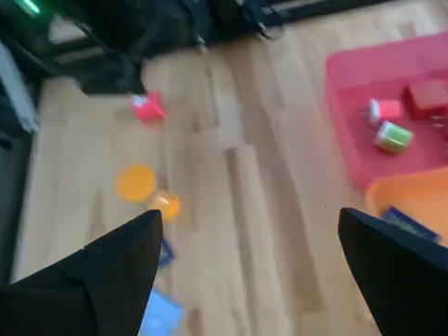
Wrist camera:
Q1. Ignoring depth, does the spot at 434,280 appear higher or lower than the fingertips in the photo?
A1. Lower

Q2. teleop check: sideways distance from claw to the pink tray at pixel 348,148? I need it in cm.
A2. 14.0 centimetres to the right

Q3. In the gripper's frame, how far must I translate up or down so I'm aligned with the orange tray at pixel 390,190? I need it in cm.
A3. 9.5 centimetres down

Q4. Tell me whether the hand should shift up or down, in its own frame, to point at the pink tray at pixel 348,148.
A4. Down

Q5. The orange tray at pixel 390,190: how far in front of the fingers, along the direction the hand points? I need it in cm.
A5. ~22.7 centimetres

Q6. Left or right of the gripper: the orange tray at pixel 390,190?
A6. Right

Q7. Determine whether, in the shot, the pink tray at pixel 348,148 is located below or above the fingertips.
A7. Above

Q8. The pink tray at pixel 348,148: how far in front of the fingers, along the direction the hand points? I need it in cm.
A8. ~26.5 centimetres

